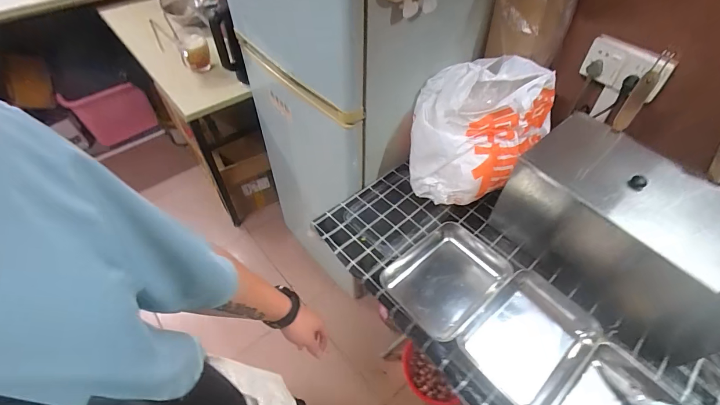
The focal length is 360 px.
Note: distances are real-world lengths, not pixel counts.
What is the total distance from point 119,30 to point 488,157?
5.878ft

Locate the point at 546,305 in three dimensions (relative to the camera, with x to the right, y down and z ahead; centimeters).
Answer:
(40.7, 22.5, 77.0)

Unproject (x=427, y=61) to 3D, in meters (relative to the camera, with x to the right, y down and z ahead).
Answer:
(0.207, -0.429, 1.080)

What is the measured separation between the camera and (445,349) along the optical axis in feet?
2.383

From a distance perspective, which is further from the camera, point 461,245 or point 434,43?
point 434,43

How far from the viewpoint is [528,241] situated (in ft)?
3.017

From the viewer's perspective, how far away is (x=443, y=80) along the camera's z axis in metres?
0.848

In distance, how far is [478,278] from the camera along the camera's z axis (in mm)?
973

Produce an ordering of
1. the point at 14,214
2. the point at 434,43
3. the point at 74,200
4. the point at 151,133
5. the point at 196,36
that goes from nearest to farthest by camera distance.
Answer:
1. the point at 14,214
2. the point at 74,200
3. the point at 434,43
4. the point at 196,36
5. the point at 151,133

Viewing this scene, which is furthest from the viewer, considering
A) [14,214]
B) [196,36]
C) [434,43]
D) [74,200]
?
[196,36]

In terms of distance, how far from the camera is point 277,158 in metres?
1.537

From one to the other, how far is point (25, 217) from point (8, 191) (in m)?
0.015

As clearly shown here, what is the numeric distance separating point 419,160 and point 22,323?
812 mm

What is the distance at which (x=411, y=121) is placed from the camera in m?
0.943

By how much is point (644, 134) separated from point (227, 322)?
1486 mm

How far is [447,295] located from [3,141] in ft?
2.534

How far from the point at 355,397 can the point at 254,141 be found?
1.132 meters

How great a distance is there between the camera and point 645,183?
65.2cm

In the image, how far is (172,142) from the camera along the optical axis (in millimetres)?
2283

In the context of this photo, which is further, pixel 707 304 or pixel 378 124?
pixel 378 124

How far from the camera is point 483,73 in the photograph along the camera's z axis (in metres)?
0.850

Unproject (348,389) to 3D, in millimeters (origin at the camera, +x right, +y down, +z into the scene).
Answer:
(-39, 697, 1345)

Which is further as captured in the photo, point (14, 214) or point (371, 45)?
point (371, 45)
